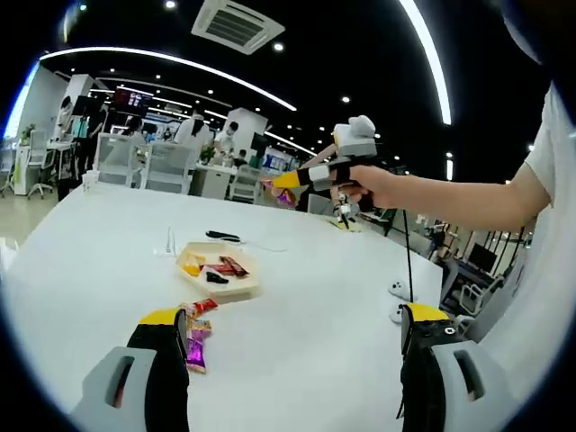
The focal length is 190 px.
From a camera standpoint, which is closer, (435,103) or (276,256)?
(276,256)

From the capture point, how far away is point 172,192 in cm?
157.9

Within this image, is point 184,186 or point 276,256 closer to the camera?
point 276,256

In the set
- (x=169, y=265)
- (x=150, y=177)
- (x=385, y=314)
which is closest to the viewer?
(x=169, y=265)

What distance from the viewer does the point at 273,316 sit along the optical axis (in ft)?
1.156

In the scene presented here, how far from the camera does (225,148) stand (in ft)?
12.181

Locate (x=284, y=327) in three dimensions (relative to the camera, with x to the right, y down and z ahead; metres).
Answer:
(-0.012, 0.209, 0.332)

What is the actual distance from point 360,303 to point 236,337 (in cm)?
37.2

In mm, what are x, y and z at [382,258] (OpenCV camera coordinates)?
(528, 222, 1001)

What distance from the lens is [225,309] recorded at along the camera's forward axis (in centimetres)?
32.6

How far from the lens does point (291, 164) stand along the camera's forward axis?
5.567m

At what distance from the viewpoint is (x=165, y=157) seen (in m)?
1.412

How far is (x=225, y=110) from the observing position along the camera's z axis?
530.8 centimetres

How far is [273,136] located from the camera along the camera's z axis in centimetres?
558.8

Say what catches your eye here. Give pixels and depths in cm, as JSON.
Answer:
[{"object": "candy", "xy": [277, 193], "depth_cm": 32.8}, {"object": "remote", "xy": [222, 237], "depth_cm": 59.7}, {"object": "wooden tray", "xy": [220, 270], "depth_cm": 41.2}, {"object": "white table", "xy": [305, 297], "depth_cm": 45.5}]

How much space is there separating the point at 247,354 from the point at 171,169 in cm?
180.2

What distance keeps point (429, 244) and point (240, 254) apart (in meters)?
5.173

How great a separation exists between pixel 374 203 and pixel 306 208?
1.390 metres
